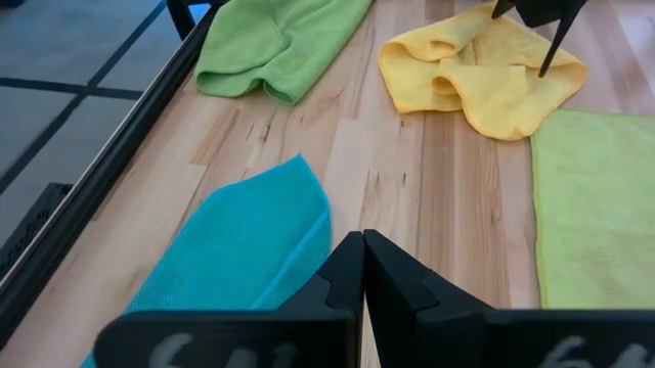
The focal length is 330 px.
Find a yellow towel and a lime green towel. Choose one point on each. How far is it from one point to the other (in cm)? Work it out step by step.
Yellow towel: at (494, 85), depth ≈ 37.2 cm
Lime green towel: at (276, 40), depth ≈ 47.0 cm
Difference in the image plane ≈ 27.8 cm
Depth difference = 47.0 − 37.2 = 9.8 cm
Distance = √(difference in the image plane² + depth difference²) = √(27.8² + 9.8²) = 29.5 cm
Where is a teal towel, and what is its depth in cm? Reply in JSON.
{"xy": [249, 249], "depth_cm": 29.9}
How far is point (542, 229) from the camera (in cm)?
29.5
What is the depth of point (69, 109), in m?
1.719
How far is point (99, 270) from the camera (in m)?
0.301
